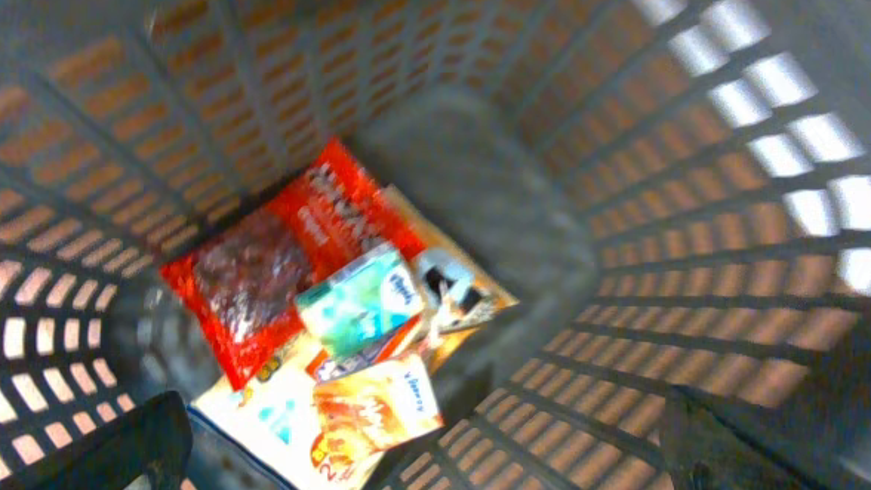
Q1. fingertips to the snack bag at (376, 406) under 40 cm? True or false?
A1. true

Q2. side-to-side offset of the green packet from fingertips
In cm, please. Number only. Positive means left.
A2. 4.2

Q3. What distance along the pointing axis separates the jaws from the green packet? In cm, please. Number only.
A3. 19.6

